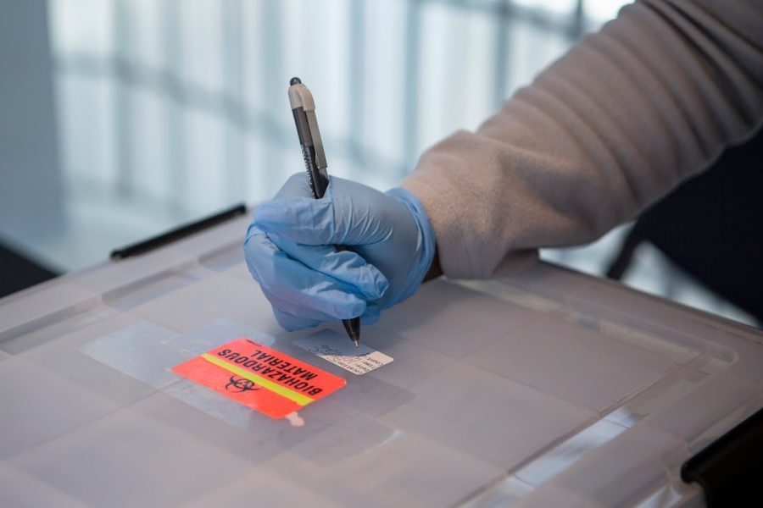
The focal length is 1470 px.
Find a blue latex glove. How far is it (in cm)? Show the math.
Position in the image: (329, 271)
Endpoints: (247, 261), (434, 240)
Size in pixels = √((434 - 247)² + (261 - 240)²) = 188 px
Real size ≈ 9.8 cm
Distance = focal length · real size / size in pixels = 1470 · 9.8 / 188 = 76.6 cm
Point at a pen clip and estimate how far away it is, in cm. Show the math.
Position in the image: (309, 113)
Endpoints: (297, 84), (325, 168)
Size in pixels = √((325 - 297)² + (168 - 84)²) = 89 px
Real size ≈ 4.6 cm
Distance = focal length · real size / size in pixels = 1470 · 4.6 / 89 = 76.0 cm
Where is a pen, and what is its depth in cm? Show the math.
Position in the image: (314, 159)
Endpoints: (297, 78), (355, 345)
Size in pixels = √((355 - 297)² + (345 - 78)²) = 273 px
Real size ≈ 14.4 cm
Distance = focal length · real size / size in pixels = 1470 · 14.4 / 273 = 77.5 cm
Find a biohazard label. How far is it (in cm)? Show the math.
Position in the image: (260, 377)
Endpoints: (174, 367), (343, 385)
Size in pixels = √((343 - 174)² + (385 - 367)²) = 170 px
Real size ≈ 8.6 cm
Distance = focal length · real size / size in pixels = 1470 · 8.6 / 170 = 74.4 cm
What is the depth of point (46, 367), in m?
0.744
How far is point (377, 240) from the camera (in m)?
0.791
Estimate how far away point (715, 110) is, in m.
0.887
